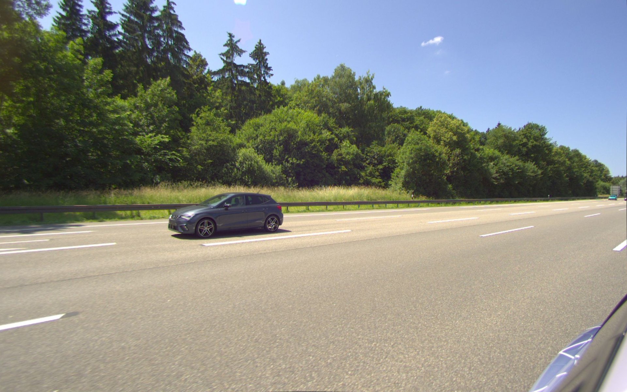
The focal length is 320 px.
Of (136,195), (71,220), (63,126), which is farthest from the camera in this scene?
(63,126)

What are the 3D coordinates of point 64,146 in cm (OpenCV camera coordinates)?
(-1936, -348, 2559)

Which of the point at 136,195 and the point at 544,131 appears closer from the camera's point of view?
the point at 136,195

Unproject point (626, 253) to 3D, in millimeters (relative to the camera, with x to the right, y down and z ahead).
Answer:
(8138, 1497, 8306)

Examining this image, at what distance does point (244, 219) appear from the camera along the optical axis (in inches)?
439

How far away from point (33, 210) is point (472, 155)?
56.3 m

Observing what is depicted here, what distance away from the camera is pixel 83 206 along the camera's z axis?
1559cm

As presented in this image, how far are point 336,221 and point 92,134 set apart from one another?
79.6 feet

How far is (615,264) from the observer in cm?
696

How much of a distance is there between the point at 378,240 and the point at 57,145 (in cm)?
2755

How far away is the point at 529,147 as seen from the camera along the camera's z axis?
246 feet

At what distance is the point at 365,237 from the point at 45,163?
84.6 ft

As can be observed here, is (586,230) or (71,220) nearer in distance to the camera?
(586,230)

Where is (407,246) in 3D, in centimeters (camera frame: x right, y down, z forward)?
(273, 145, 900)

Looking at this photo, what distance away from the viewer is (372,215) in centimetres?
2060

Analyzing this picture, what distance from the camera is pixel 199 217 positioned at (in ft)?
34.8

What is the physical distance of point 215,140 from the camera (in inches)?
1354

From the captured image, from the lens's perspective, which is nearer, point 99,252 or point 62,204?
point 99,252

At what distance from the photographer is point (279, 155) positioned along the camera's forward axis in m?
42.6

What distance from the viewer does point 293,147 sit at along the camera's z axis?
39817 millimetres

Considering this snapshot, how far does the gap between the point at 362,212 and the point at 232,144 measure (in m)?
19.6

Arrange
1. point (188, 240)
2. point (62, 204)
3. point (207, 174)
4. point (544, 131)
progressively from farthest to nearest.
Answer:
point (544, 131)
point (207, 174)
point (62, 204)
point (188, 240)

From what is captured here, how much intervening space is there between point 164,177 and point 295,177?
15135mm
